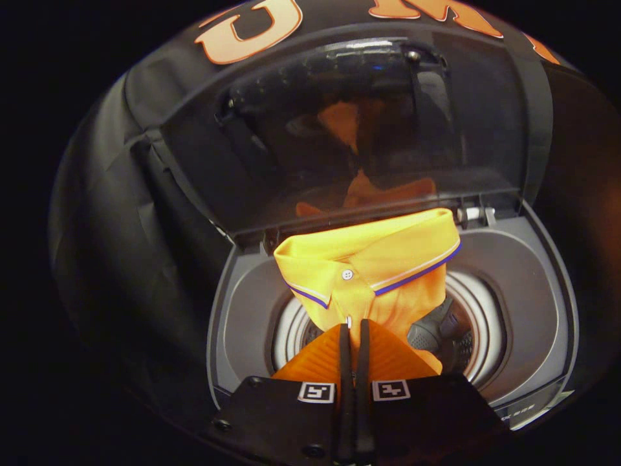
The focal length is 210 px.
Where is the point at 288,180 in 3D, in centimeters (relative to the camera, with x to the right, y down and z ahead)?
(-2.3, -5.8, 20.0)

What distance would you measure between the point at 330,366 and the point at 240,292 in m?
0.18

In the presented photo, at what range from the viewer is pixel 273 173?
0.20 metres

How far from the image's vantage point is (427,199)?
180mm

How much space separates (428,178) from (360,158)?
6.6 cm

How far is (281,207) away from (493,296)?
27.1 cm

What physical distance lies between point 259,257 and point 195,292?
542mm

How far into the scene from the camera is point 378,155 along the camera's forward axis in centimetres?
16.3

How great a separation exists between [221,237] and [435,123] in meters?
0.74

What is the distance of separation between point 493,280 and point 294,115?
27.9 centimetres

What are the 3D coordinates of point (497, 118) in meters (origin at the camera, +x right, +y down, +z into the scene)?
(0.150, -0.121, 0.100)

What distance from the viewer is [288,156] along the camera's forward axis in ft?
0.59

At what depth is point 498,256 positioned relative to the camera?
15.6 centimetres

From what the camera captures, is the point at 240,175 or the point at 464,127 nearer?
the point at 464,127

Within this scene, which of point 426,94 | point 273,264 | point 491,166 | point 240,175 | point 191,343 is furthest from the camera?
point 191,343

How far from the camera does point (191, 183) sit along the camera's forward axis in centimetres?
22.4

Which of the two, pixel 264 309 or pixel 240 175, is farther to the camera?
pixel 264 309

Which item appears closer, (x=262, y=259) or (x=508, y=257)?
(x=508, y=257)

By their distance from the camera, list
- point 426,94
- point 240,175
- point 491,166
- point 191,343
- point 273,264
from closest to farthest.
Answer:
1. point 426,94
2. point 491,166
3. point 240,175
4. point 273,264
5. point 191,343

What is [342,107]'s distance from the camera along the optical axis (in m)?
0.14

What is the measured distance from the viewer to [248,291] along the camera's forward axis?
0.25 m

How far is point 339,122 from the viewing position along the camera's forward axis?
0.484ft

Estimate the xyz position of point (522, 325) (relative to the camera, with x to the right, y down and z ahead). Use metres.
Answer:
(0.196, 0.103, 0.104)
